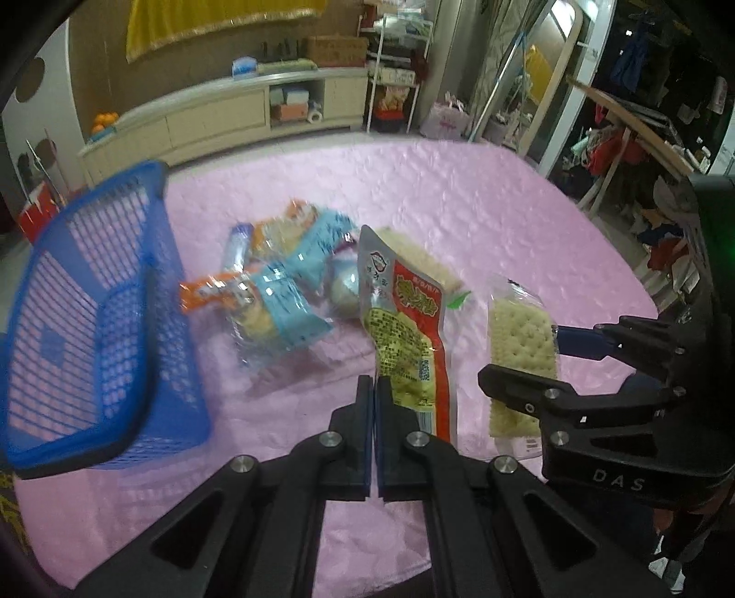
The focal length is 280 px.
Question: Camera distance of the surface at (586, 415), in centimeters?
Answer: 7.7 cm.

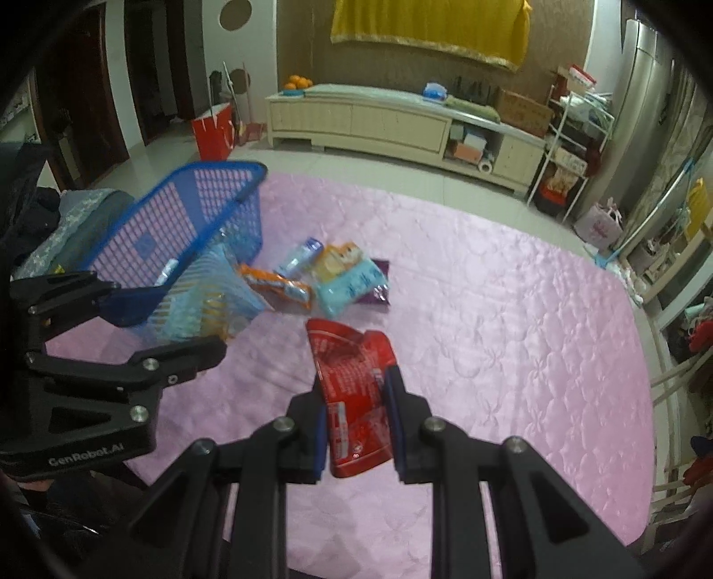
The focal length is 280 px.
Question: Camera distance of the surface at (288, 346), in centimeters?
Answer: 29.8 cm.

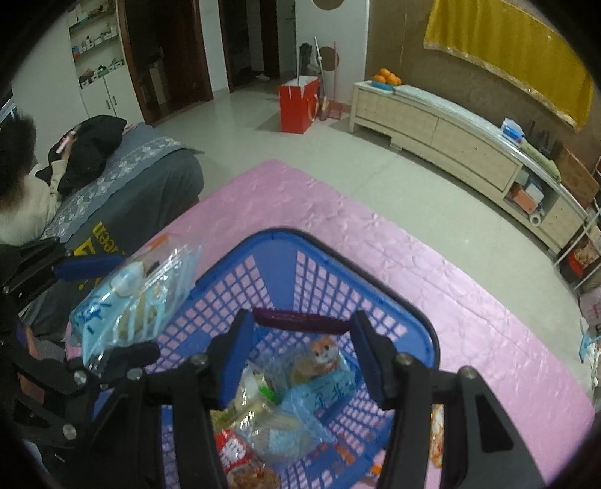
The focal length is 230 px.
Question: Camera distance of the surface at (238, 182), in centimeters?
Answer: 42.4 cm.

